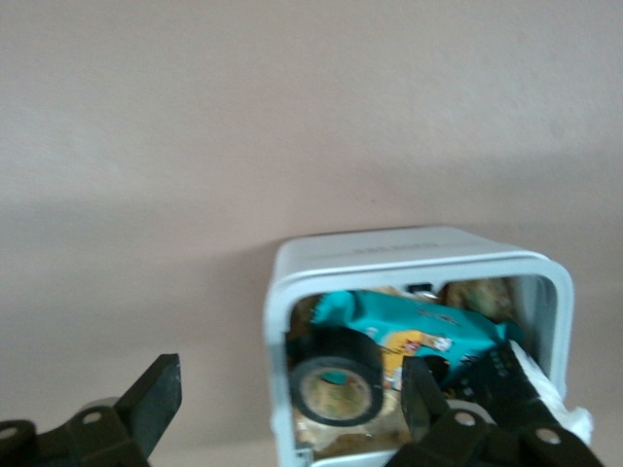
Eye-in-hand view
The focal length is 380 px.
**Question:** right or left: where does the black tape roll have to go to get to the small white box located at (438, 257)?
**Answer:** right

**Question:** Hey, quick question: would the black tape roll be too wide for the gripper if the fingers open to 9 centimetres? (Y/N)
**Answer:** N

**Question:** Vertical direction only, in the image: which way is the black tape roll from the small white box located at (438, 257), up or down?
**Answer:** down

